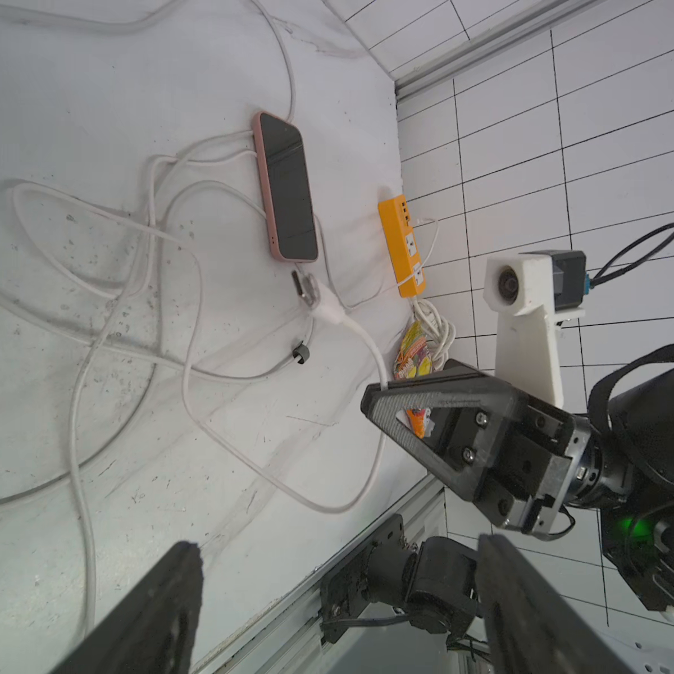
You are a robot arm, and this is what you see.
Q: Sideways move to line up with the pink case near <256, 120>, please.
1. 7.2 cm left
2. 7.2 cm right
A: 1
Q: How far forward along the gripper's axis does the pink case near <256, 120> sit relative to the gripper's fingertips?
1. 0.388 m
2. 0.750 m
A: 1
